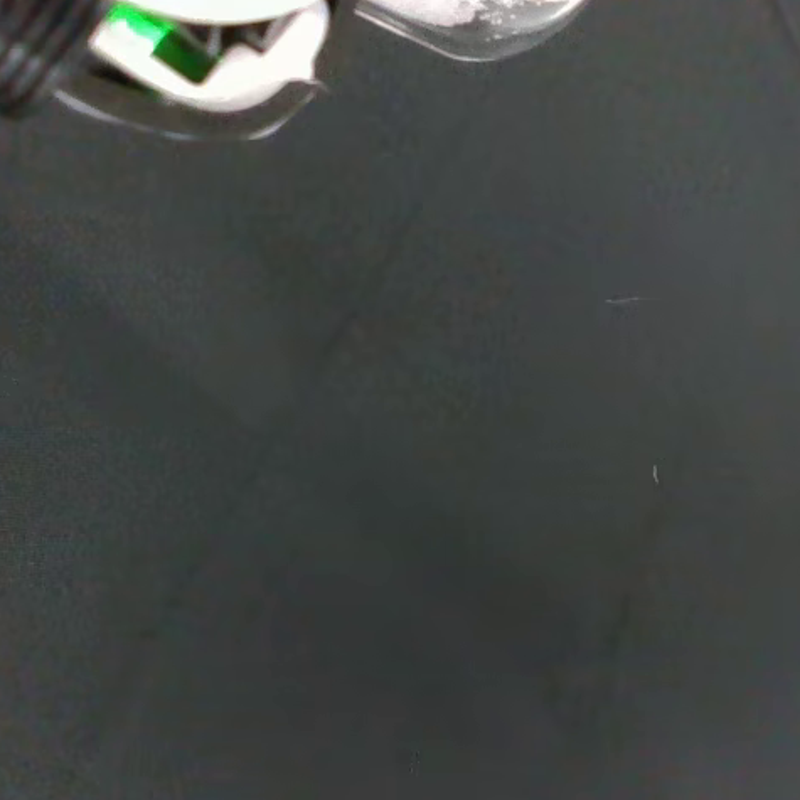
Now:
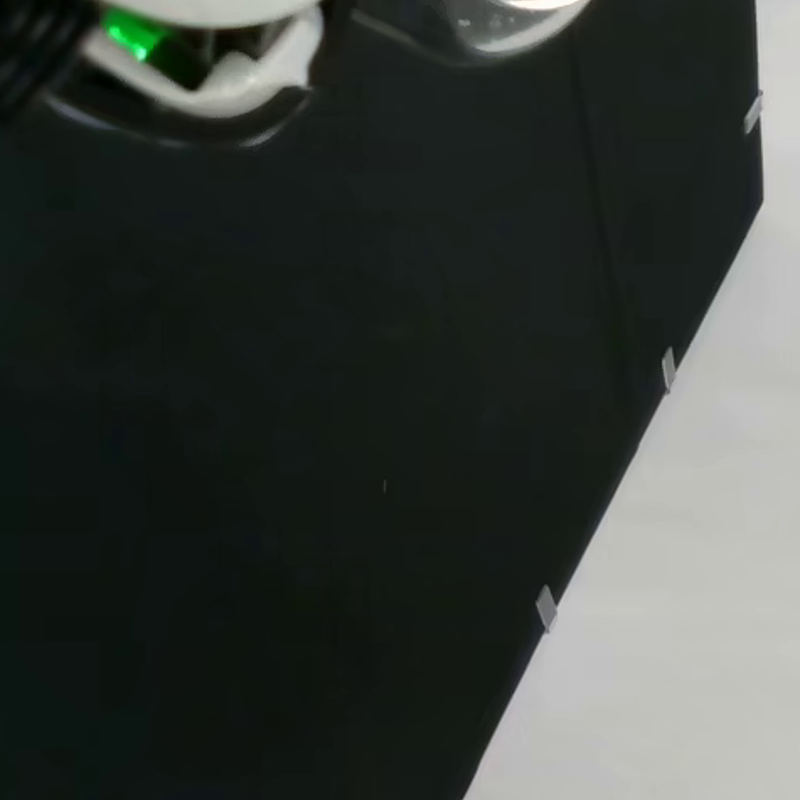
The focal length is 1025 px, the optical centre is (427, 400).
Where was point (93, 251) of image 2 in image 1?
[279, 284]
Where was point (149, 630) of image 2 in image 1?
[432, 671]
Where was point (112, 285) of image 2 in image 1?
[306, 315]
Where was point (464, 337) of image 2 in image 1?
[704, 299]
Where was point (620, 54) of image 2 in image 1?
out of view
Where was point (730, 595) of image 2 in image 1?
out of view
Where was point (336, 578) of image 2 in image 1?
[624, 587]
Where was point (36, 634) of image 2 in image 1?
[314, 690]
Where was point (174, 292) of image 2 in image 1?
[372, 310]
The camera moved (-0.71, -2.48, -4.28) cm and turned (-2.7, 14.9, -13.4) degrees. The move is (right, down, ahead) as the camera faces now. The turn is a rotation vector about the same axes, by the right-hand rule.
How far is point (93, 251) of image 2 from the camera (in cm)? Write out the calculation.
Same point in image 1: (279, 284)
Lens distortion: small
Corrected for the turn = (279, 284) rotated by (2.7, -14.9, 13.4) degrees = (30, 158)
Shift in y = 158 − 251 = -93 px
Pixels from centre = 158 − 400 = -242 px
Depth = (focal length × move down − pixels from centre × move ahead) / shift = (1025 × (-2.48) − (-242) × (-4.28)) / (-93) = (-2542 − 1035.76) / (-93) = -3577.76 / (-93) = 38.5 cm
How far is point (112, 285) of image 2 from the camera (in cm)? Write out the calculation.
Same point in image 1: (306, 315)
Lens distortion: small
Corrected for the turn = (306, 315) rotated by (2.7, -14.9, 13.4) degrees = (53, 199)
Shift in y = 199 − 285 = -86 px
Pixels from centre = 199 − 400 = -201 px
Depth = (focal length × move down − pixels from centre × move ahead) / shift = (1025 × (-2.48) − (-201) × (-4.28)) / (-86) = (-2542 − 860.28) / (-86) = -3402.28 / (-86) = 39.6 cm
